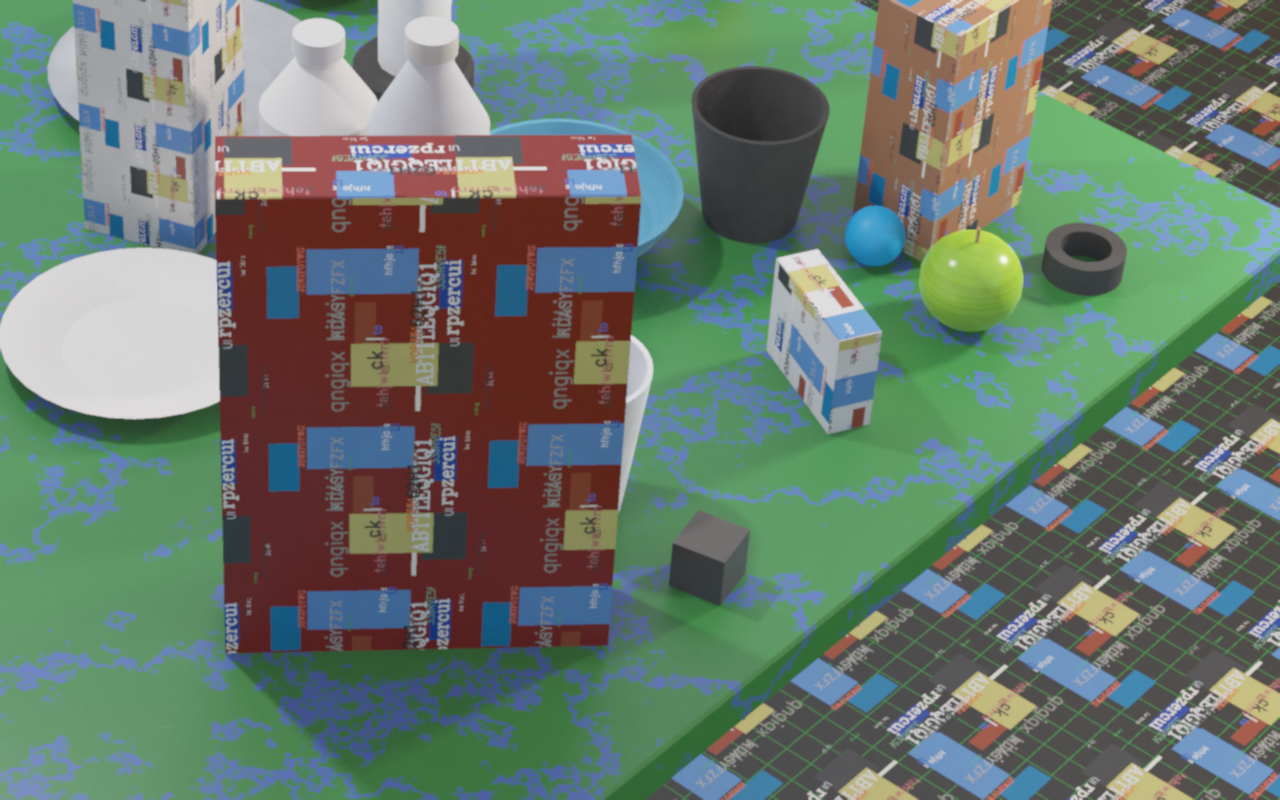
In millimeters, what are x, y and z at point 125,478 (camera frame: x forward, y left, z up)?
(1885, 288, -44)

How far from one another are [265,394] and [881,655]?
1.170 m

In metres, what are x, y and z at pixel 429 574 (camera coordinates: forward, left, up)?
(1.758, 0.110, -0.091)

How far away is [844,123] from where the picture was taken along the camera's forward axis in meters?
2.202

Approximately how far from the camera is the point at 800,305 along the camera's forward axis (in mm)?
1949

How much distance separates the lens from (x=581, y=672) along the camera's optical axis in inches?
70.33

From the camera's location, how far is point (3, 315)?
196.7 cm

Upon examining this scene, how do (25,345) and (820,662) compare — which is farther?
(820,662)

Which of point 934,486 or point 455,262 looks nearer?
point 455,262

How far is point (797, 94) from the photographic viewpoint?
2.093 metres

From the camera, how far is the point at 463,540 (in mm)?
1745

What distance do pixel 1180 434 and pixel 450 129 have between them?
126.4cm

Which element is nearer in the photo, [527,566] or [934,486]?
[527,566]

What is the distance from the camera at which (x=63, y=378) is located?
193.6 cm

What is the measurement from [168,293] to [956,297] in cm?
46.9

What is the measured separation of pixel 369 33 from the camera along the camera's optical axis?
2.251 m

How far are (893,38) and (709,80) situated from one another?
12.8cm
